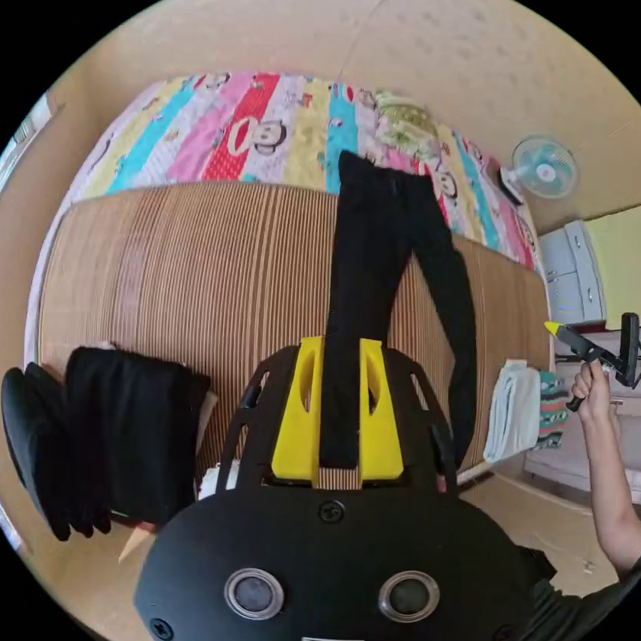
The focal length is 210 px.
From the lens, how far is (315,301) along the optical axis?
1.815ft

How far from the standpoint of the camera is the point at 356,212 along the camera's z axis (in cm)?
61.7

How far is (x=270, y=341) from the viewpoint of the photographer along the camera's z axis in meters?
0.506

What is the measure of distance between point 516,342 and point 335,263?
92.2 cm

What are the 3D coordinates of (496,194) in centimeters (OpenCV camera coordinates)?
(103.4, -81.5, 90.3)

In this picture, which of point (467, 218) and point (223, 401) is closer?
point (223, 401)

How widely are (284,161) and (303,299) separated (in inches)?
18.84

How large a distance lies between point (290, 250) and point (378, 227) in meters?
0.287

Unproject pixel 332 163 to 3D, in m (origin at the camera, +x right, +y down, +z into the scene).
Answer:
(0.029, -0.548, 0.644)

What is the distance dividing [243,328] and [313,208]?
392 millimetres

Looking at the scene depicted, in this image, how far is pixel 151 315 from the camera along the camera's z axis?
1.479 ft

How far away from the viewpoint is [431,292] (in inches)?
25.81

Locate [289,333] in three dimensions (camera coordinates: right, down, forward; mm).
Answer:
(-75, 31, 522)

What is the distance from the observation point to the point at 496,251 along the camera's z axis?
787mm

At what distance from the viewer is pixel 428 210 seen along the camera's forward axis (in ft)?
2.275

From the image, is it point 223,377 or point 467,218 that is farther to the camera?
point 467,218

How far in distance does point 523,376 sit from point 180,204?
1395mm

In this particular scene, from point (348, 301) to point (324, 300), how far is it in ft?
0.206

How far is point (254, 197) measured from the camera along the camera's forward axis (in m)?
0.556

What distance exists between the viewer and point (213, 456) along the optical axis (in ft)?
1.395

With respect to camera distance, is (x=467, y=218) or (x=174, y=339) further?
(x=467, y=218)
